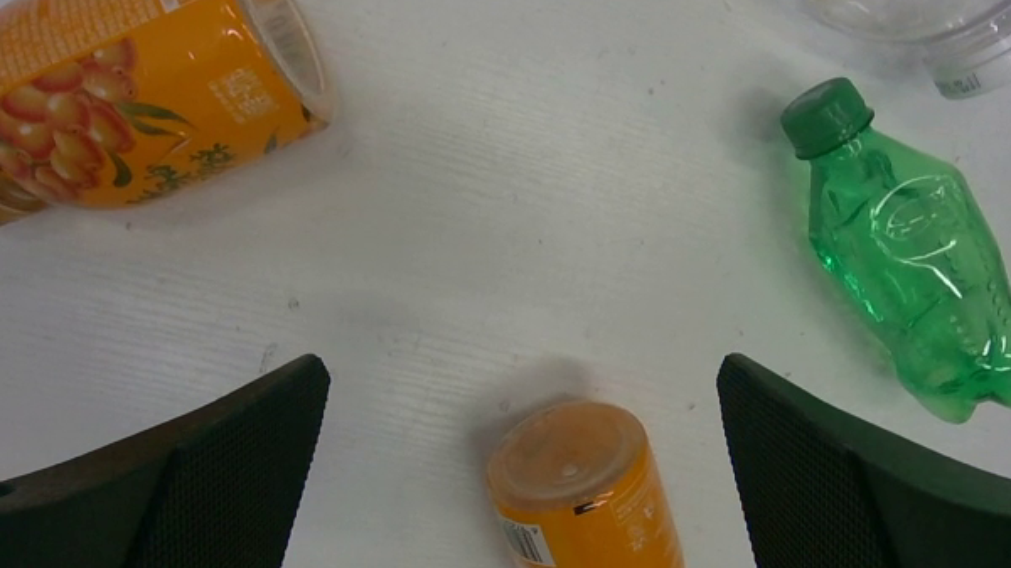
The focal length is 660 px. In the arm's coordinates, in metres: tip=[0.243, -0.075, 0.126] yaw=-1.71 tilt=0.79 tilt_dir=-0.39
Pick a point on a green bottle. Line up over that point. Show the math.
Green bottle: pixel (900, 233)
Where the gripper would land: (452, 329)
Gap right in the picture ≈ 0.168 m
Gap up in the picture ≈ 0.040 m
Picture right, in the arm's axes = (cos(yaw), sin(yaw)) = (cos(-1.71), sin(-1.71)) = (-0.139, -0.990)
Picture up, in the arm's axes = (-sin(yaw), cos(yaw)) = (0.990, -0.139)
Move = gap right · picture right + gap up · picture up = 0.168 · (-0.139, -0.990) + 0.040 · (0.990, -0.139) = (0.016, -0.172) m
Goal = tip + move = (0.243, -0.075) + (0.016, -0.172) = (0.259, -0.247) m
Length of the move = √(0.016² + (-0.172)²) = 0.173 m
Lined up to begin with (within 0.02 m)? 0.173 ≥ 0.02, so no
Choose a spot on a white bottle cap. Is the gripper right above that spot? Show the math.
White bottle cap: pixel (971, 73)
Where the gripper would land: (452, 329)
Gap right in the picture ≈ 0.194 m
Gap up in the picture ≈ 0.102 m
Picture right, in the arm's axes = (cos(yaw), sin(yaw)) = (cos(-1.71), sin(-1.71)) = (-0.139, -0.990)
Picture up, in the arm's axes = (-sin(yaw), cos(yaw)) = (0.990, -0.139)
Move = gap right · picture right + gap up · picture up = 0.194 · (-0.139, -0.990) + 0.102 · (0.990, -0.139) = (0.074, -0.206) m
Goal = tip + move = (0.243, -0.075) + (0.074, -0.206) = (0.317, -0.281) m
Length of the move = √(0.074² + (-0.206)²) = 0.219 m
Lined up (within 0.02 m)? 0.219 ≥ 0.02, so no
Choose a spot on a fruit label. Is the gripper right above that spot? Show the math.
Fruit label: pixel (147, 73)
Where the gripper would land: (452, 329)
Gap right in the picture ≈ -0.085 m
Gap up in the picture ≈ 0.077 m
Picture right, in the arm's axes = (cos(yaw), sin(yaw)) = (cos(-1.71), sin(-1.71)) = (-0.139, -0.990)
Picture up, in the arm's axes = (-sin(yaw), cos(yaw)) = (0.990, -0.139)
Move = gap right · picture right + gap up · picture up = -0.085 · (-0.139, -0.990) + 0.077 · (0.990, -0.139) = (0.088, 0.073) m
Goal = tip + move = (0.243, -0.075) + (0.088, 0.073) = (0.331, -0.002) m
Length of the move = √(0.088² + 0.073²) = 0.114 m
Lined up (within 0.02 m)? 0.114 ≥ 0.02, so no
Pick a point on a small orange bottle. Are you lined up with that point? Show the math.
Small orange bottle: pixel (575, 486)
Where the gripper would land: (452, 329)
Gap right in the picture ≈ 0.035 m
Gap up in the picture ≈ -0.049 m
Picture right, in the arm's axes = (cos(yaw), sin(yaw)) = (cos(-1.71), sin(-1.71)) = (-0.139, -0.990)
Picture up, in the arm's axes = (-sin(yaw), cos(yaw)) = (0.990, -0.139)
Move = gap right · picture right + gap up · picture up = 0.035 · (-0.139, -0.990) + (-0.049) · (0.990, -0.139) = (-0.053, -0.028) m
Goal = tip + move = (0.243, -0.075) + (-0.053, -0.028) = (0.190, -0.103) m
Length of the move = √((-0.053)² + (-0.028)²) = 0.060 m
Lined up (within 0.02 m)? 0.060 ≥ 0.02, so no
